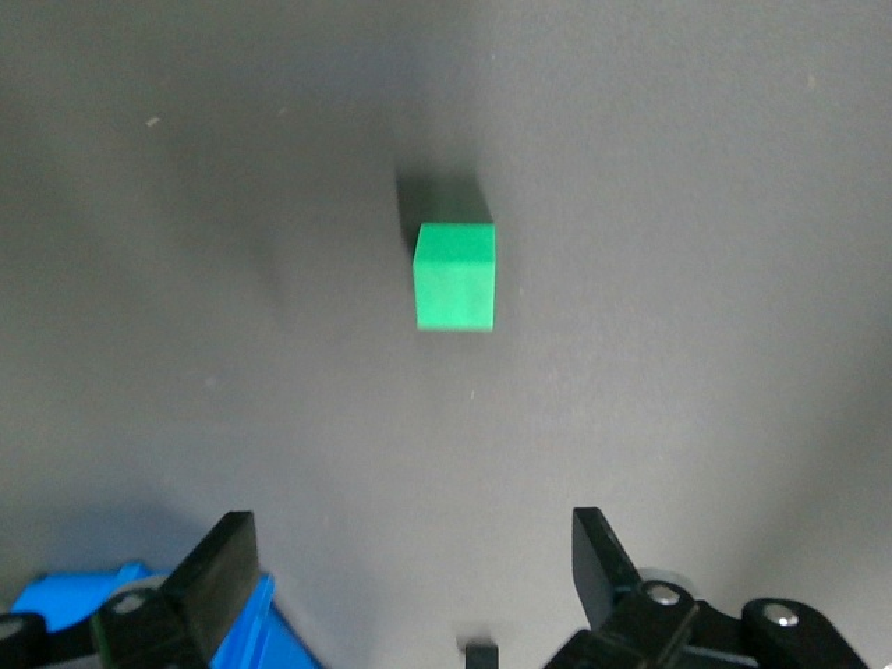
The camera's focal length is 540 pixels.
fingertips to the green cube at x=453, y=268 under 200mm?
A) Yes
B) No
A
